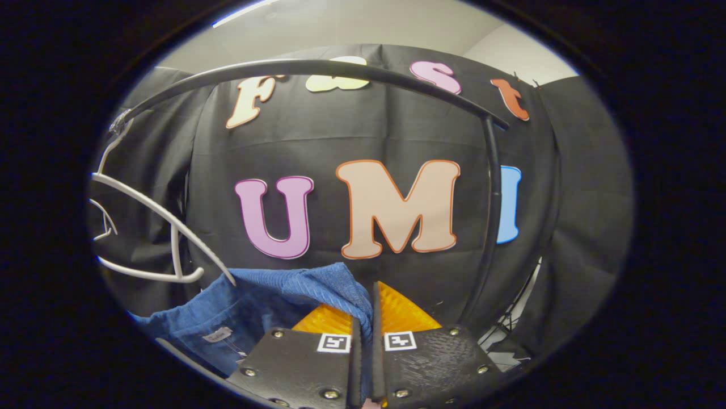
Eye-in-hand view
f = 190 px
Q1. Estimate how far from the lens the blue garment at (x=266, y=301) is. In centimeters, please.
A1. Approximately 12.5 centimeters.

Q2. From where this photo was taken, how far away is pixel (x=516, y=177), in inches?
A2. Approximately 18.7 inches.

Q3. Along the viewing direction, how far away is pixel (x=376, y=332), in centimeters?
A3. Approximately 7.1 centimeters.

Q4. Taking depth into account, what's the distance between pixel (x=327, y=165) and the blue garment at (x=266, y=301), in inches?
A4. Approximately 17.5 inches.

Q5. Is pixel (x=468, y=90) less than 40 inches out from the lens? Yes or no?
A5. Yes.

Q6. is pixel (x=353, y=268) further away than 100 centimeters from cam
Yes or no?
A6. No.

